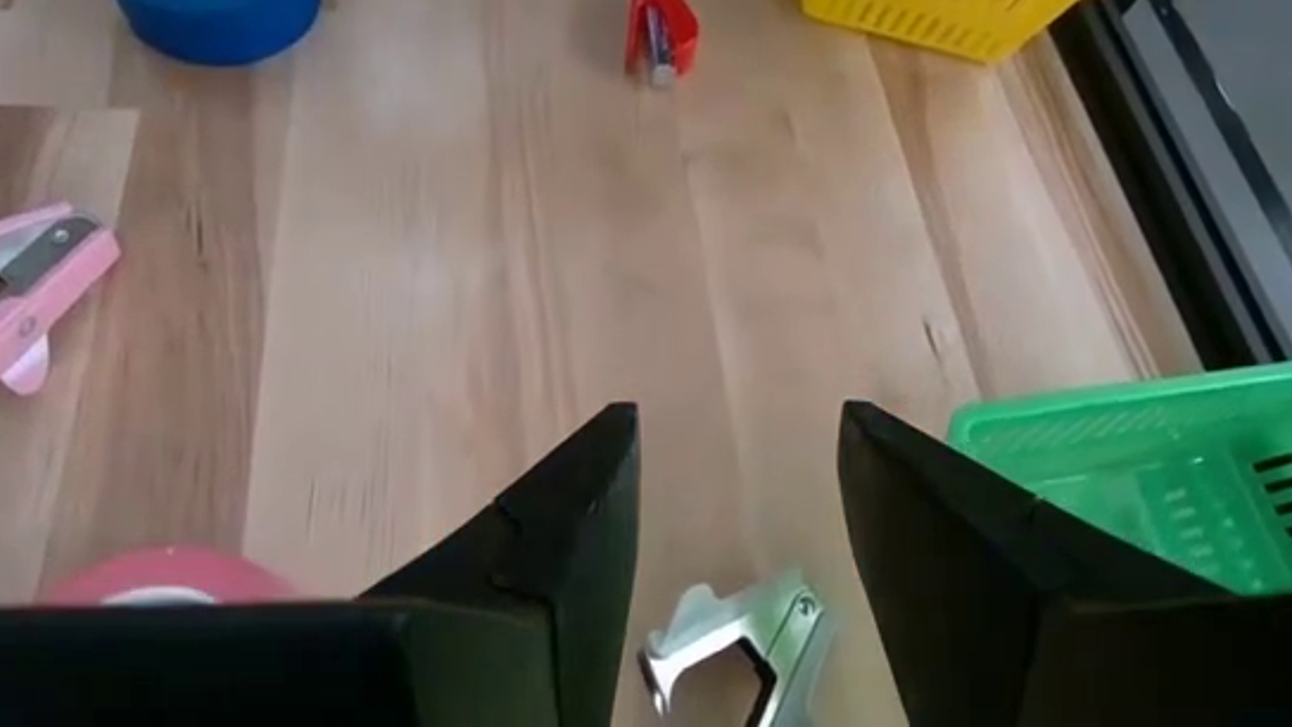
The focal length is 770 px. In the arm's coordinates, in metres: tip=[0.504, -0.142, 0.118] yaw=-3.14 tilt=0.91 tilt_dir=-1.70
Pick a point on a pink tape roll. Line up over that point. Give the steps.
Pink tape roll: pixel (174, 573)
Going straight down, the gripper lands at: (641, 590)
Gap right in the picture ≈ -0.108 m
Gap up in the picture ≈ -0.006 m (as if seen from straight overhead; perspective puts the point's pixel above the landing spot)
Picture right, in the arm's axes = (cos(yaw), sin(yaw)) = (cos(-3.14), sin(-3.14)) = (-1.000, -0.002)
Picture up, in the arm's axes = (-sin(yaw), cos(yaw)) = (0.002, -1.000)
Move = gap right * picture right + gap up * picture up = -0.108 * (-1.000, -0.002) + (-0.006) * (0.002, -1.000) = (0.108, 0.006) m
Target = tip + move = (0.504, -0.142) + (0.108, 0.006) = (0.612, -0.136) m
Distance to move = sqrt(0.108^2 + 0.006^2) = 0.108 m
Lined up before the move (within 0.02 m)? 0.108 >= 0.02, so no
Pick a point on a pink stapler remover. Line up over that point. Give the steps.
Pink stapler remover: pixel (48, 250)
Going straight down, the gripper lands at: (641, 590)
Gap right in the picture ≈ -0.168 m
Gap up in the picture ≈ 0.077 m
Picture right, in the arm's axes = (cos(yaw), sin(yaw)) = (cos(-3.14), sin(-3.14)) = (-1.000, -0.002)
Picture up, in the arm's axes = (-sin(yaw), cos(yaw)) = (0.002, -1.000)
Move = gap right * picture right + gap up * picture up = -0.168 * (-1.000, -0.002) + 0.077 * (0.002, -1.000) = (0.168, -0.077) m
Target = tip + move = (0.504, -0.142) + (0.168, -0.077) = (0.672, -0.219) m
Distance to move = sqrt(0.168^2 + (-0.077)^2) = 0.185 m
Lined up before the move (within 0.02 m)? 0.185 >= 0.02, so no
